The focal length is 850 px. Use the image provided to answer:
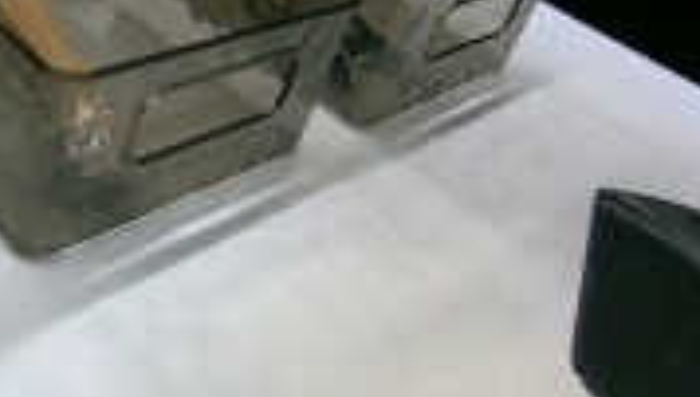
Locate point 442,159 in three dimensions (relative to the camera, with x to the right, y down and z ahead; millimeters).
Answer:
(42, -19, 422)

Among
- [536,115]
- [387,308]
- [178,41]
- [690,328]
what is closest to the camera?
[690,328]

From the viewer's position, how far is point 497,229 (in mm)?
391

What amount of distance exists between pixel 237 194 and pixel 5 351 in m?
0.125

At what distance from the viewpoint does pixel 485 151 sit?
0.443m

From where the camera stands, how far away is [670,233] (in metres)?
0.096

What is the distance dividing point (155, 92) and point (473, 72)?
26.0 cm

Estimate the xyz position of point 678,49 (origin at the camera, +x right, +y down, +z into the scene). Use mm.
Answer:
(279, -131, 800)

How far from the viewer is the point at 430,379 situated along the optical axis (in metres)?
0.305

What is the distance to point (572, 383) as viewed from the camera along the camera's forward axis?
329 millimetres

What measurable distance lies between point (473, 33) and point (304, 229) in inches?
6.50

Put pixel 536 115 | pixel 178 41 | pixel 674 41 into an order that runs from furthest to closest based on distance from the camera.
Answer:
pixel 674 41
pixel 536 115
pixel 178 41

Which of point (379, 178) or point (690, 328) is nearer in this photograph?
point (690, 328)

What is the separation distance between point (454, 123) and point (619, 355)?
1.172ft

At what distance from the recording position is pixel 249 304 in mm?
300

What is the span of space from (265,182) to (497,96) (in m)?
0.187

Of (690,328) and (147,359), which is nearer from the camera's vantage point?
(690,328)

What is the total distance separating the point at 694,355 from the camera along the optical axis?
9.2cm

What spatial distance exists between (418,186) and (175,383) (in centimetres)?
17.1

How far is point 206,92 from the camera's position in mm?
391

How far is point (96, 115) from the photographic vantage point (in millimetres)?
253

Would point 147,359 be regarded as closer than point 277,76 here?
Yes

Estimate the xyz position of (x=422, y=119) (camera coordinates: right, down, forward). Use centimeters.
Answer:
(3.5, -4.0, 44.5)
